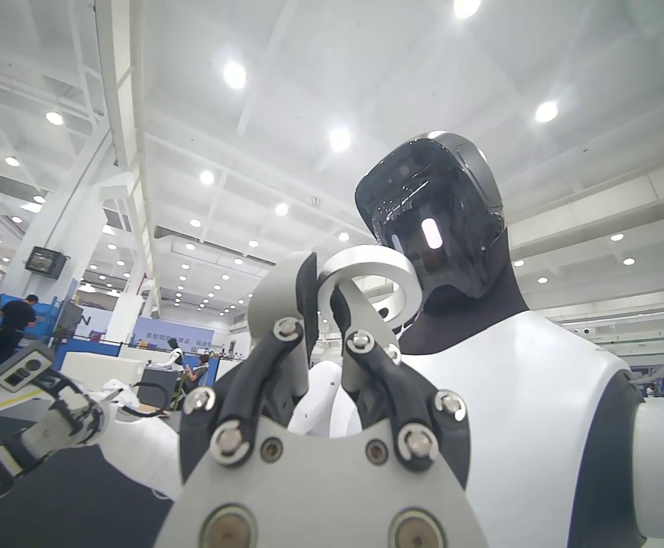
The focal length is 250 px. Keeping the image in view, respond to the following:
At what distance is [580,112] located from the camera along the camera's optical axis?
3828 mm

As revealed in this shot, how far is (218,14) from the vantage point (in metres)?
3.340

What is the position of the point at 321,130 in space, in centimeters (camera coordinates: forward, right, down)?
(469.3, -5.3, -282.4)

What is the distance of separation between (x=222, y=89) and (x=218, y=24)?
0.928 meters

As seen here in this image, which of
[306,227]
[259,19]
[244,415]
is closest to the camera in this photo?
[244,415]

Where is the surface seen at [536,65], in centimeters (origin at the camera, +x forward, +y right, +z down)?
(342.6, 328.3, -328.8)

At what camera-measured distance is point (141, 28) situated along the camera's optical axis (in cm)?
336.3

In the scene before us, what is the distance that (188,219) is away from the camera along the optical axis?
7021 mm

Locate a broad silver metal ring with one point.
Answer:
[373,259]

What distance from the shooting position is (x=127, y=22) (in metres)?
3.229

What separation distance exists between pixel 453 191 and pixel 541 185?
6.965 m

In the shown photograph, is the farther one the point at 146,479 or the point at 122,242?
the point at 122,242

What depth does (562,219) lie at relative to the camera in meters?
5.381

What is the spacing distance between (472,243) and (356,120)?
5087mm

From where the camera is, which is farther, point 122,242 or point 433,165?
point 122,242

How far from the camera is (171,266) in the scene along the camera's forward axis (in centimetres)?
774.8

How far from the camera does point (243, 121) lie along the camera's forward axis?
15.260 ft

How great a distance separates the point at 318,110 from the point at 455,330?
514.0 centimetres
